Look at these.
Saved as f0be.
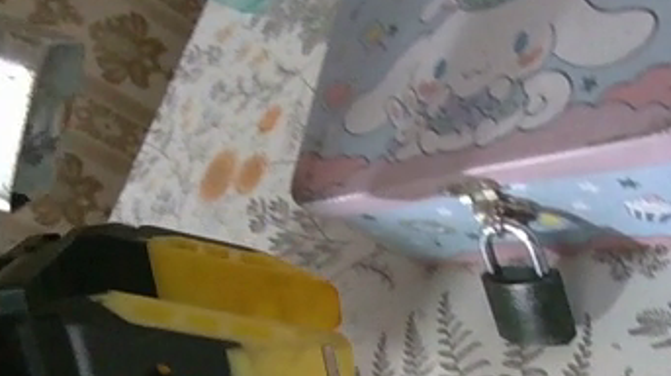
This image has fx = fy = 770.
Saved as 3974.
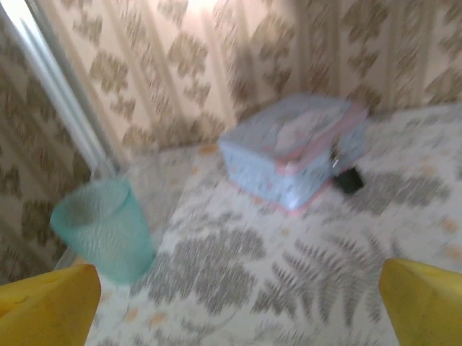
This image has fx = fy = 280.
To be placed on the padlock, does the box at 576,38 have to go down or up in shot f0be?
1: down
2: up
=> 1
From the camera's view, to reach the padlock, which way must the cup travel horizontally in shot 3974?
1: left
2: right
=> 2
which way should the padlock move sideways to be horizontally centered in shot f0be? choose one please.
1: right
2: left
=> 2
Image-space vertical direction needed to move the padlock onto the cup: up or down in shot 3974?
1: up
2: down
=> 2
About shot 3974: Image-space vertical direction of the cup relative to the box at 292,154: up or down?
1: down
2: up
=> 1
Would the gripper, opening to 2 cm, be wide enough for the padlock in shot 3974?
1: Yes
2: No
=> 2
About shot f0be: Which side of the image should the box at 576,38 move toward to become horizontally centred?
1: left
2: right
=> 1
